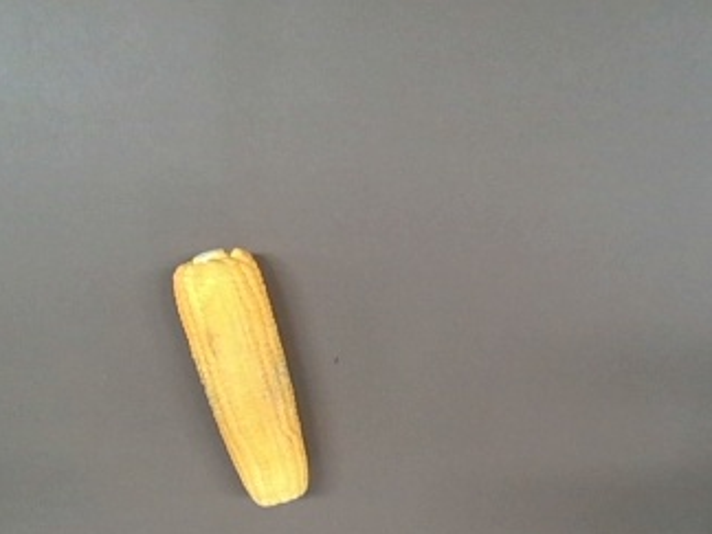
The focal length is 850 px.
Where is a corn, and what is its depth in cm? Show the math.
Position in the image: (220, 291)
Edge pixels: (209, 251), (277, 501)
Size in the image = √((277 - 209)² + (501 - 251)²) = 259 px
Actual size ≈ 15.5 cm
Depth = focal length × actual size / size in the image = 850 × 15.5 / 259 = 50.9 cm
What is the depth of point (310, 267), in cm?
51.3
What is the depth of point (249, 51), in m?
0.481
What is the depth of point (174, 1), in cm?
47.5
